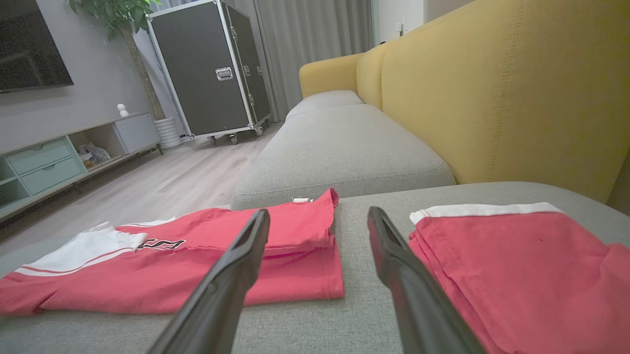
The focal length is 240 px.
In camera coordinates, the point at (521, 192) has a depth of 35.7 cm.
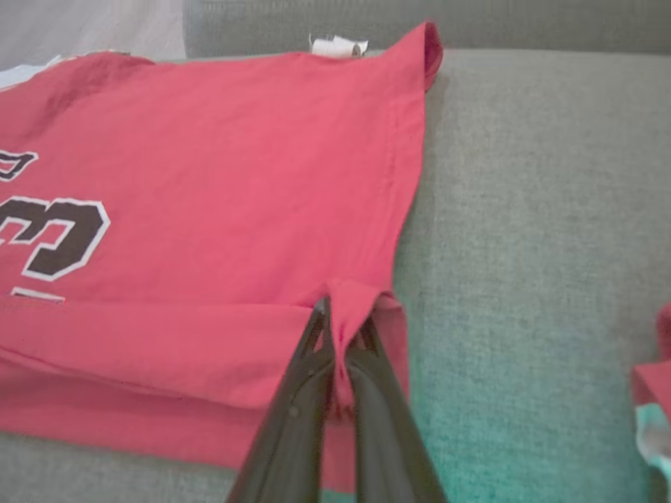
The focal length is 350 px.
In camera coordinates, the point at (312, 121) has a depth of 18.0 cm.
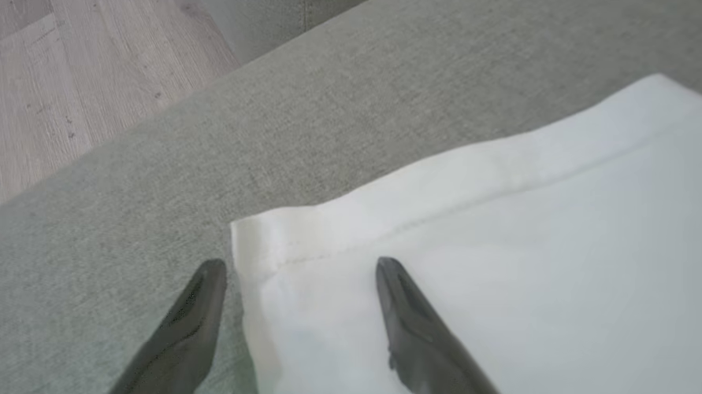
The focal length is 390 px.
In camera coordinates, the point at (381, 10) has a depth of 19.2 cm.
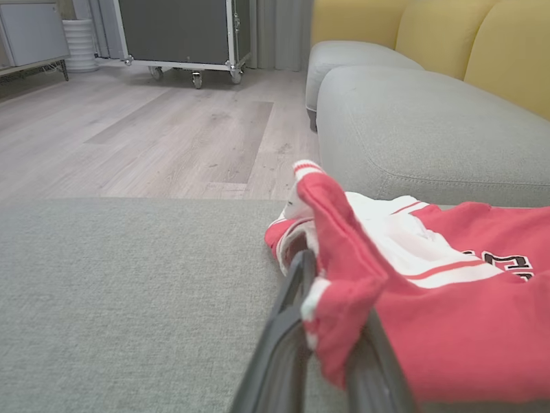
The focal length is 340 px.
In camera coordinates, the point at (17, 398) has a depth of 16.0 cm.
